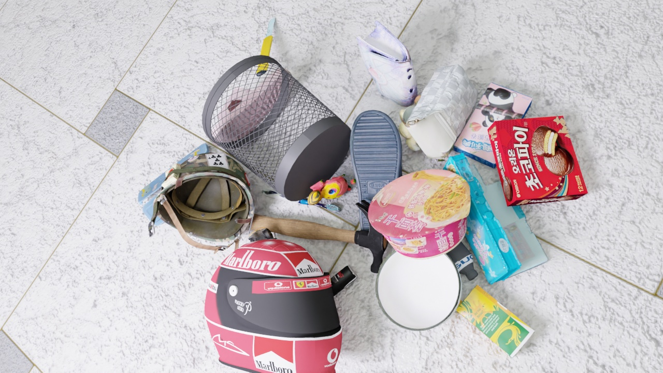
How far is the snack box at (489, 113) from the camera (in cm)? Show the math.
Edges: (512, 89), (473, 159)
True size parallel to the image plane ≈ 15.5 cm
Size in the image = √((512 - 473)² + (159 - 89)²) = 80 px
Focal length ≈ 480 px
Depth = focal length · true size / size in the image = 480 · 15.5 / 80 = 93.0 cm
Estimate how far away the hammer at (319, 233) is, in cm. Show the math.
Edges: (254, 215), (382, 259)
True size parallel to the image plane ≈ 27.3 cm
Size in the image = √((382 - 254)² + (259 - 215)²) = 135 px
Depth = focal length · true size / size in the image = 480 · 27.3 / 135 = 97.1 cm
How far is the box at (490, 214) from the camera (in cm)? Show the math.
Edges: (458, 154), (519, 273)
True size parallel to the image plane ≈ 24.2 cm
Size in the image = √((519 - 458)² + (273 - 154)²) = 134 px
Depth = focal length · true size / size in the image = 480 · 24.2 / 134 = 86.7 cm
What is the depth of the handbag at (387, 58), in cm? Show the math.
Edges: (372, 31), (411, 104)
True size parallel to the image plane ≈ 16.9 cm
Size in the image = √((411 - 372)² + (104 - 31)²) = 83 px
Depth = focal length · true size / size in the image = 480 · 16.9 / 83 = 97.7 cm
